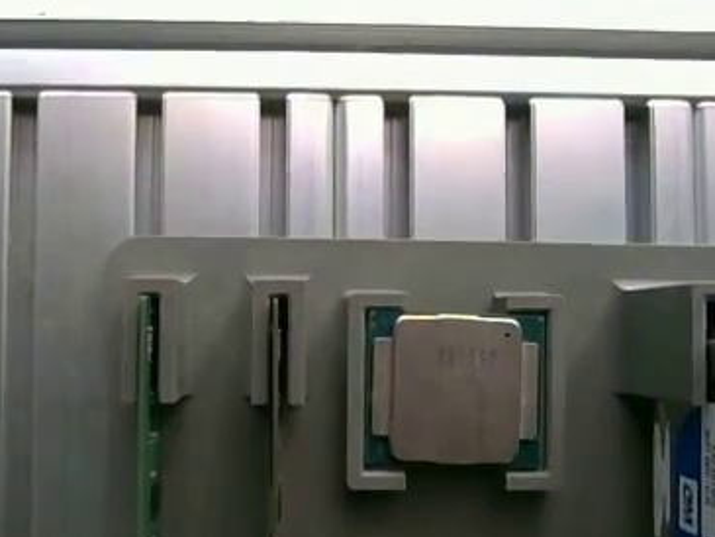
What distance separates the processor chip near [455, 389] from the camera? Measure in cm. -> 22.8 centimeters
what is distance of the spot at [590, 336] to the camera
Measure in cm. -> 25.0 centimeters
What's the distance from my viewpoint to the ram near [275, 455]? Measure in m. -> 0.218 meters
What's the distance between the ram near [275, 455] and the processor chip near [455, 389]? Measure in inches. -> 2.2 inches
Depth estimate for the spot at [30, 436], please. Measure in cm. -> 23.0 centimeters
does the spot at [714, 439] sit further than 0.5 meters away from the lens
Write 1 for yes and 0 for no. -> 0
